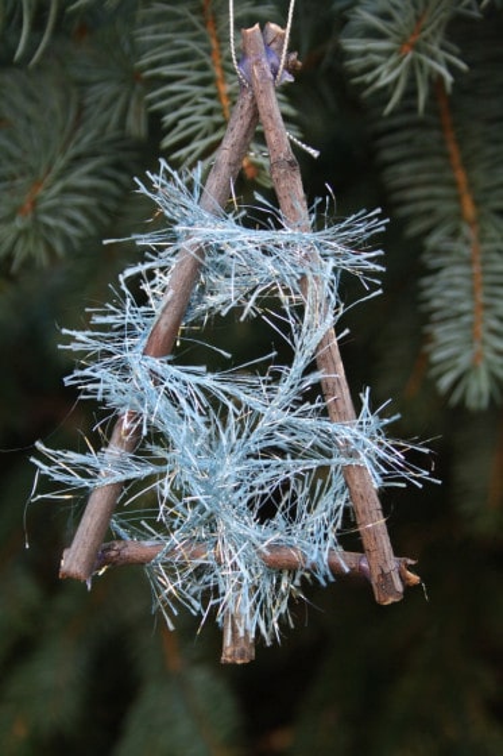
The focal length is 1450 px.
Does the spot at 169,311 sit beyond the 0.67 m mark from the camera?
no
Please tell me whether the horizontal twig crossbar @ 266,554 or the spot at 54,178 is farther from the camera.
the spot at 54,178
Please report how much more distance separates the camera from the spot at 469,116 than from the twig ornament @ 246,420. Give it in m.
0.079 m
At what distance from the camera does the wooden twig @ 327,344 appear, in m?
0.317 m
How far is the spot at 204,292 from me, looking through this camera, in m?
0.340 m
How far from the wooden twig @ 327,344 is the twig ornament @ 246,420, in m?
0.025 m
How far is the horizontal twig crossbar @ 266,554 away from the spot at 54,178, in m?
0.129 m
